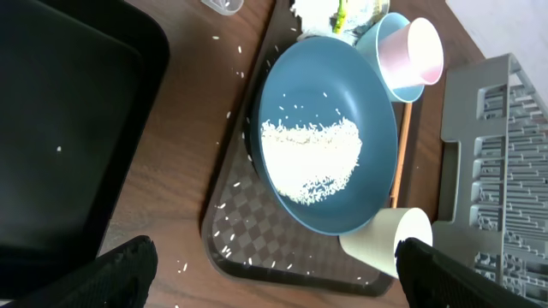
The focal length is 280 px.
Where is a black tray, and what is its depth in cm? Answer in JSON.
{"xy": [84, 48], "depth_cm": 19.9}
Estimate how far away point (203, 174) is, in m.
0.250
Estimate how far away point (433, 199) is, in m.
0.494
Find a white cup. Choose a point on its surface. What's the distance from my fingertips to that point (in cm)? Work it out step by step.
Where the fingertips would meet: at (272, 252), depth: about 9.5 cm
White cup: at (396, 225), depth: about 28.1 cm
Forward = object depth - fingertip depth = 28.1 - 9.5 = 18.6 cm
Right of the fingertips: about 12.4 cm
Down from the fingertips: about 3.8 cm
Straight-line distance = sqrt(forward^2 + right^2 + down^2) = sqrt(18.6^2 + 12.4^2 + 3.8^2) = 22.7 cm
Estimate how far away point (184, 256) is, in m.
0.237
